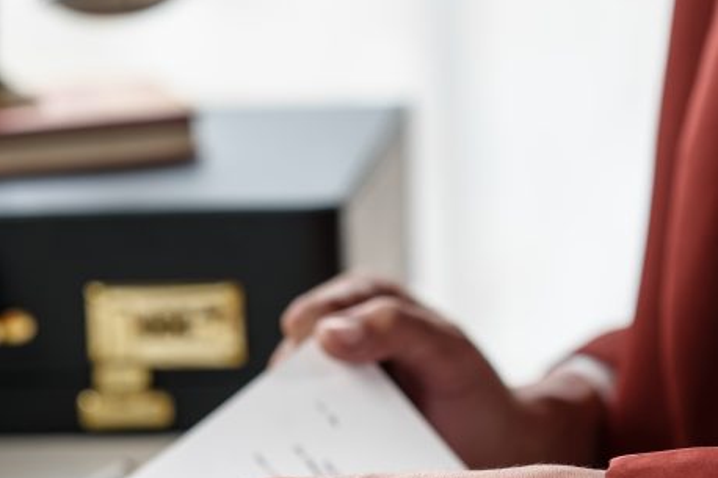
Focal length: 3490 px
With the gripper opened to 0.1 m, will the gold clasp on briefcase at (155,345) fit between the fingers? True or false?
true
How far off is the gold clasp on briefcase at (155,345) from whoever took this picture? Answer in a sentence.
The distance from the camera to the gold clasp on briefcase at (155,345) is 1.81 m.
